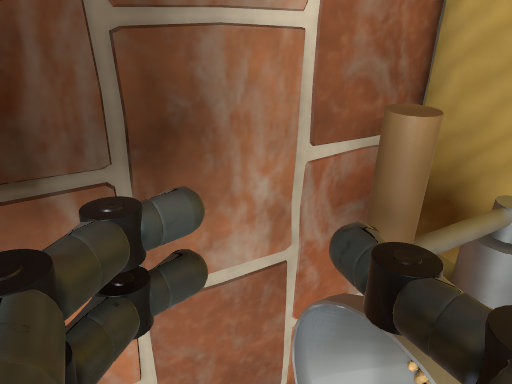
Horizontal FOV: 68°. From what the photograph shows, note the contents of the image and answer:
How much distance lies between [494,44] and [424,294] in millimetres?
470

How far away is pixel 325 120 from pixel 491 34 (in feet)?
0.698

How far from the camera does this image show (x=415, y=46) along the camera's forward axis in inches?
19.78

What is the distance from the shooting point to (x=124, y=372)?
480 mm

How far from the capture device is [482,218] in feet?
0.840

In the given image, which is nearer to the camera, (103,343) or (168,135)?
(103,343)

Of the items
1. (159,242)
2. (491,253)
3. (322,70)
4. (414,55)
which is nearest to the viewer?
(159,242)

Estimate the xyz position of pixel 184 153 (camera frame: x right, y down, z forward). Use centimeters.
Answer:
(-7.5, -4.1, 40.2)

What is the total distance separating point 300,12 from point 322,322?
1.027 ft

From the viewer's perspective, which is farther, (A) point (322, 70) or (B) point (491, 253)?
(A) point (322, 70)

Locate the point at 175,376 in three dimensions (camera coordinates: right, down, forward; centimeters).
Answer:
(-11.1, 25.5, 52.7)

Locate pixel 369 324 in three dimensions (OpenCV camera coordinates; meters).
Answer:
(0.087, 0.102, 0.292)

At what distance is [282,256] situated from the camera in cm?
54.2

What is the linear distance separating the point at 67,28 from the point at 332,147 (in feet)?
1.082

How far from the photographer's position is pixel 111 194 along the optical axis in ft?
1.249

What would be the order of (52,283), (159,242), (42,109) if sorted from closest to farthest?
(52,283) → (159,242) → (42,109)

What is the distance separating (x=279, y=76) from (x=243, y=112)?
0.186 feet

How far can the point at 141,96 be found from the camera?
357 millimetres

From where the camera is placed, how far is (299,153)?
1.583ft

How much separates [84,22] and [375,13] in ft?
1.056

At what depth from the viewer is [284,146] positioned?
0.462m

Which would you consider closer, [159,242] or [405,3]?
[159,242]

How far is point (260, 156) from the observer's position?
450 mm
